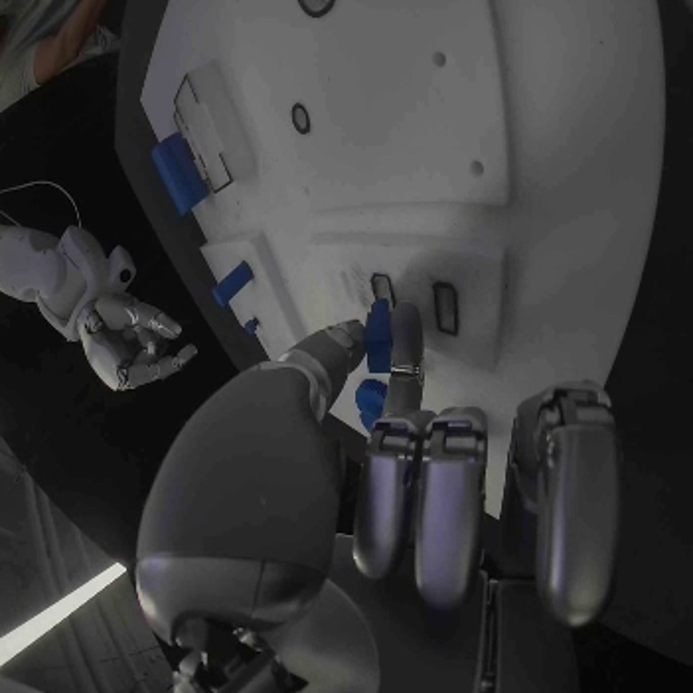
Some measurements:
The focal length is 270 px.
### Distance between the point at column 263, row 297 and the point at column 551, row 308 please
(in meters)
0.230 m

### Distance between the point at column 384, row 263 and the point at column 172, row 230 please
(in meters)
0.451 m

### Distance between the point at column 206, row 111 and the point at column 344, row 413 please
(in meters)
0.275 m

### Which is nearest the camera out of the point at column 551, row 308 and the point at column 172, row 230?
The point at column 551, row 308

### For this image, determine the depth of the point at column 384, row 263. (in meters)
0.132 m

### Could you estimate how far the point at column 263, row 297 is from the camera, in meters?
0.250 m

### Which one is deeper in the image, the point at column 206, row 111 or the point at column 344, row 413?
The point at column 344, row 413

